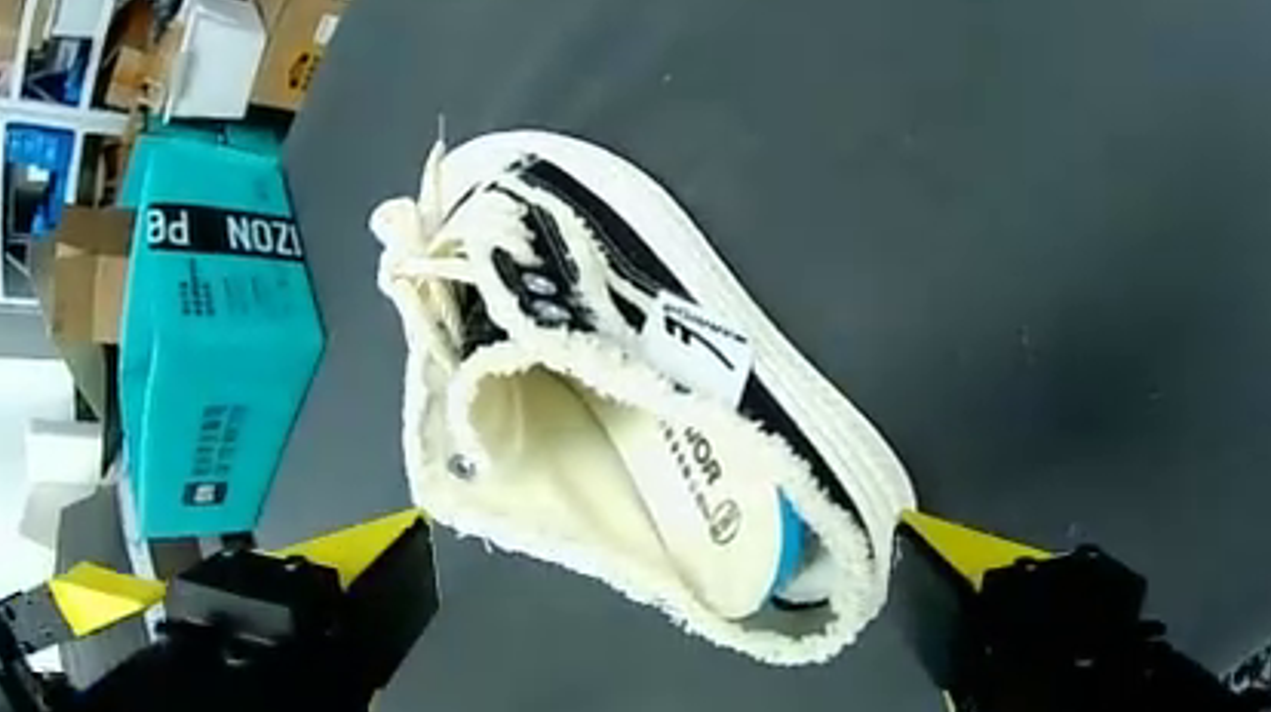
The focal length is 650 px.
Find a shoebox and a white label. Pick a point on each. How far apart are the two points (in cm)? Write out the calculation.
Shoebox: at (222, 323), depth ≈ 40.5 cm
White label: at (701, 351), depth ≈ 18.8 cm
Offset across the image ≈ 33.4 cm
Depth offset = 40.5 - 18.8 = 21.7 cm
Total distance = √(offset across the image² + depth offset²) = √(33.4² + 21.7²) = 39.8 cm
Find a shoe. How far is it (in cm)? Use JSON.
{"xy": [618, 421], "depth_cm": 23.0}
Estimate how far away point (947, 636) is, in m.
0.075
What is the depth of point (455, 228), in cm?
22.3
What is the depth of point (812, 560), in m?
0.175
